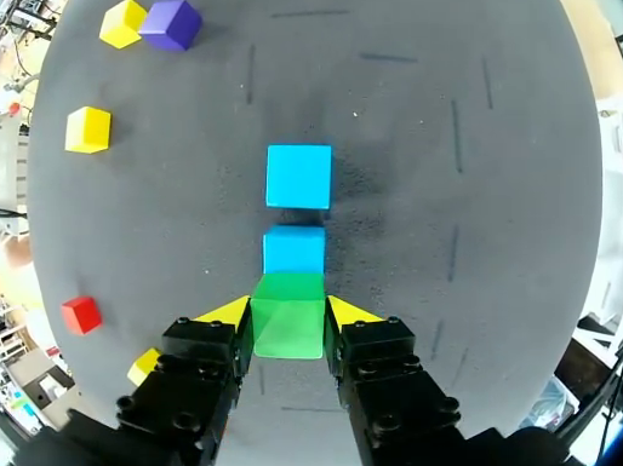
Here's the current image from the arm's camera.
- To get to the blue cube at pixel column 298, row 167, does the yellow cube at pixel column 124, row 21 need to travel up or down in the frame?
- down
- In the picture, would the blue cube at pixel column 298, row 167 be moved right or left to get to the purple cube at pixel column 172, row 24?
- left
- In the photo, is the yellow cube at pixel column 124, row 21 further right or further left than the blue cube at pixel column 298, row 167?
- left
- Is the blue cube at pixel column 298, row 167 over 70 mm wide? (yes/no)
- no
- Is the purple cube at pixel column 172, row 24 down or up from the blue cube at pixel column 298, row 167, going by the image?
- up
